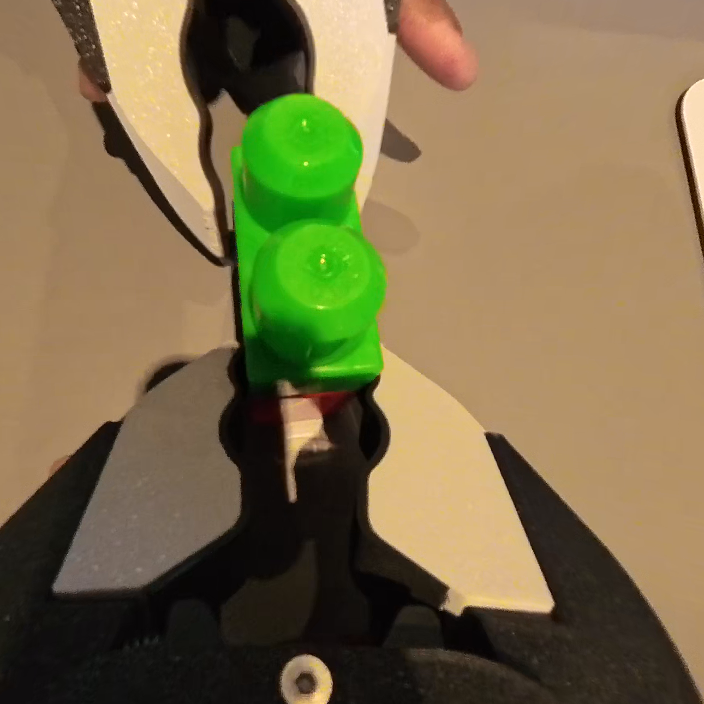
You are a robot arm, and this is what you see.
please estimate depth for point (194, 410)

9.3 centimeters

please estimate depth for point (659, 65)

24.9 centimeters

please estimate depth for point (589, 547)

7.5 centimeters

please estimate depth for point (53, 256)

15.1 centimeters

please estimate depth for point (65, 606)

5.5 centimeters

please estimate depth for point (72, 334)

14.3 centimeters

